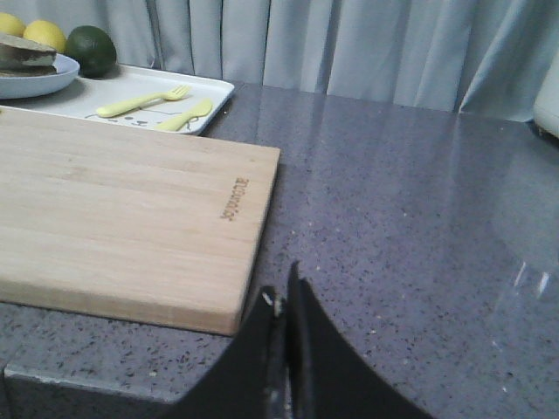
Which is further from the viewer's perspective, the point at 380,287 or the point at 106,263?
the point at 380,287

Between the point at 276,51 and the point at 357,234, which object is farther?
the point at 276,51

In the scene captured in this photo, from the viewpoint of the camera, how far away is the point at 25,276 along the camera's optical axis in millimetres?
213

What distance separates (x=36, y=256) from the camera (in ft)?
0.75

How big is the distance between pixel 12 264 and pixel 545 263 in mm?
349

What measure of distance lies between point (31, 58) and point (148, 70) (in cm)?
18.9

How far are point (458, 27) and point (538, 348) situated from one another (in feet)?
1.90

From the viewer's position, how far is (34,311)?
0.21 meters

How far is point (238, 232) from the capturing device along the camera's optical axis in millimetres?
272

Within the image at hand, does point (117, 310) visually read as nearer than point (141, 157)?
Yes

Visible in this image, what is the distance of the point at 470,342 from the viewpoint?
0.23m

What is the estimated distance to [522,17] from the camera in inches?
25.79

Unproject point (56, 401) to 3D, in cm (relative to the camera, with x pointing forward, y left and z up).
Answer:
(18.3, 9.3, -8.6)

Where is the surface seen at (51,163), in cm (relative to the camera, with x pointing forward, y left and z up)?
(32.7, 17.0, 2.7)

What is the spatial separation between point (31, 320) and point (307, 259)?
0.16m

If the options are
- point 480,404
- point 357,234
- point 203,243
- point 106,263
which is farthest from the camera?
point 357,234

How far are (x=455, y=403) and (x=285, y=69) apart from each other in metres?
0.64

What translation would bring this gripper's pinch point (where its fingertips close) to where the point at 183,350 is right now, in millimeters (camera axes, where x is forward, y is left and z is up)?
(88, 47, -39)

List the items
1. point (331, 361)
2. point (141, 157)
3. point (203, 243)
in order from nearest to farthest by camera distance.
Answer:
point (331, 361)
point (203, 243)
point (141, 157)

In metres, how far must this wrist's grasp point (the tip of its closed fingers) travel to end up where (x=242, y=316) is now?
0.11

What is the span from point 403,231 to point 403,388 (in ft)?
0.51

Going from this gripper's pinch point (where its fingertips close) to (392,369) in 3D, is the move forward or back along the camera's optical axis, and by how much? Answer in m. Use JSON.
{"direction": "forward", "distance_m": 0.093}

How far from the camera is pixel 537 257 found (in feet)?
1.07

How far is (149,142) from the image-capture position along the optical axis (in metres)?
0.39

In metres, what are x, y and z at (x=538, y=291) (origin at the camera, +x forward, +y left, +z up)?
(0.286, -0.172, -0.061)

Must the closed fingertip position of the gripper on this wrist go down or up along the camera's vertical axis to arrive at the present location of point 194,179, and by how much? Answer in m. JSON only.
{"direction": "up", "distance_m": 0.047}

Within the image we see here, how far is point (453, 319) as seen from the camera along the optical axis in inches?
9.82
